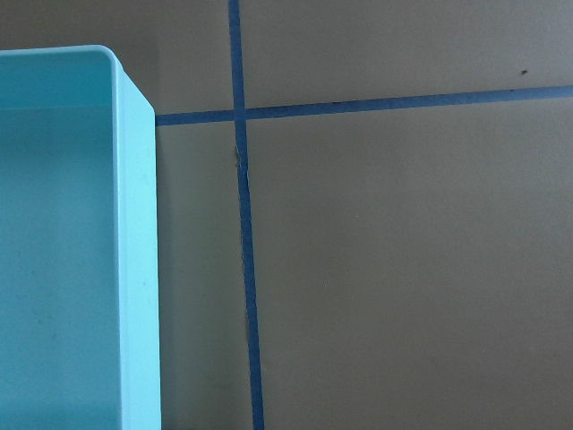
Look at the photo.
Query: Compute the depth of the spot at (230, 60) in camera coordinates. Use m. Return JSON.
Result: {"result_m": 0.383}
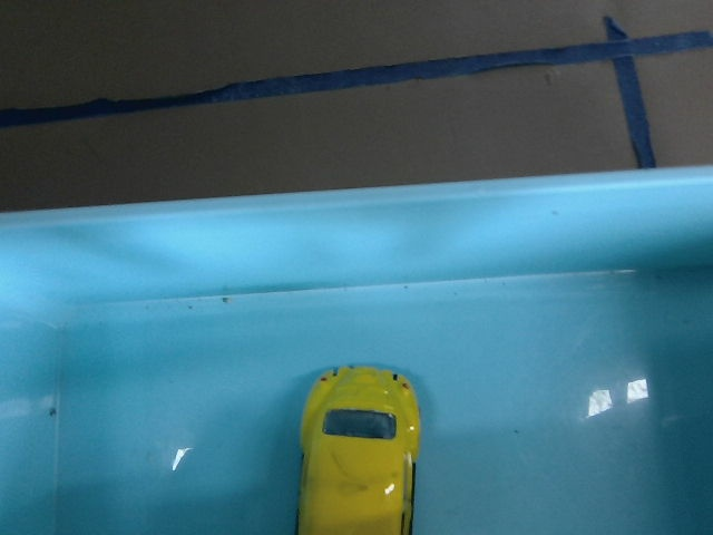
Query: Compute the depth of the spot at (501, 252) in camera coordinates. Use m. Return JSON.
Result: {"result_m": 0.191}
